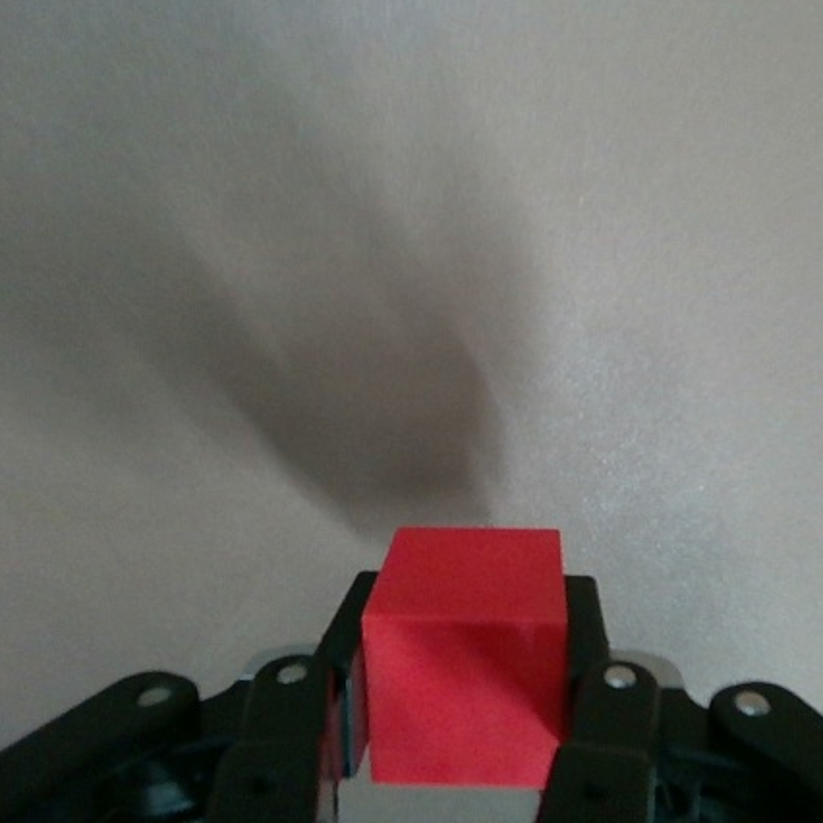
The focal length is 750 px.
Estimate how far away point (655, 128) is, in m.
0.190
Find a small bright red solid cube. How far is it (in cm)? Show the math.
Pixel: (466, 611)
Edge pixels: (465, 528), (465, 785)
Size in the image = 785 - 528 = 257 px
Physical size: about 4.9 cm
Distance from the camera = focal length * physical size / size in the image = 750 * 4.9 / 257 = 14.3 cm
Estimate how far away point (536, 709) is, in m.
0.132
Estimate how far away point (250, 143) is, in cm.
18.0
